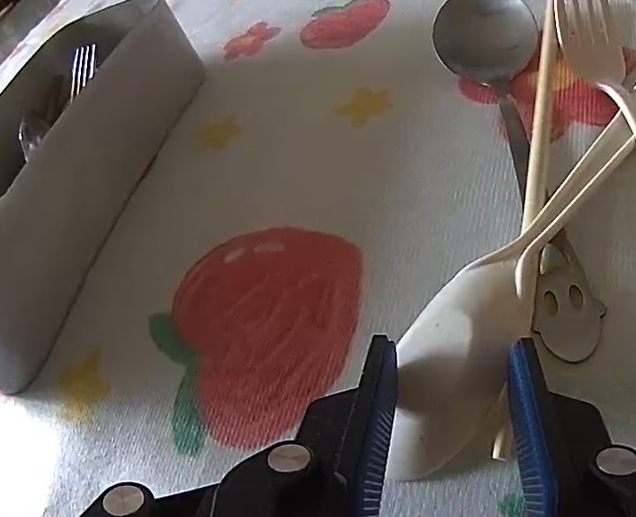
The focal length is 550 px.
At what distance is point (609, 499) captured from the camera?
0.215 ft

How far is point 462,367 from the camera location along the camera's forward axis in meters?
0.120

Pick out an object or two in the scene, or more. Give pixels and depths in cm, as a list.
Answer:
- cream spoon (455, 323): 12.5 cm

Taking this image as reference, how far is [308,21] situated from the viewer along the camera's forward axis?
0.282 meters

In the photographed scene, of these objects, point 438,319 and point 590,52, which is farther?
point 590,52

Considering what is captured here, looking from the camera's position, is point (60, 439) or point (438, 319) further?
point (60, 439)

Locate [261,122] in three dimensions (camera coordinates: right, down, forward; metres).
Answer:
(-0.026, -0.059, 0.238)

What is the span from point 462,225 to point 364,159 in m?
0.051

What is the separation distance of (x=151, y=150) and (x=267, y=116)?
63mm

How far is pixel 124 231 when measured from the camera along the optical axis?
236 millimetres

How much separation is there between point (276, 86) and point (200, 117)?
4.3 centimetres

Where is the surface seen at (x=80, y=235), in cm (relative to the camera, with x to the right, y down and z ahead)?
(-10.5, -0.8, 22.4)

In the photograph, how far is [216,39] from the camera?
0.316 m

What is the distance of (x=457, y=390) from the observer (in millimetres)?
119

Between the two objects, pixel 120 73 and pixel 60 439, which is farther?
pixel 120 73

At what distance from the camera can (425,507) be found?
0.395 ft

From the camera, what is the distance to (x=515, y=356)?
0.349ft

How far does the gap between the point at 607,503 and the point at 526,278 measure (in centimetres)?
7.6
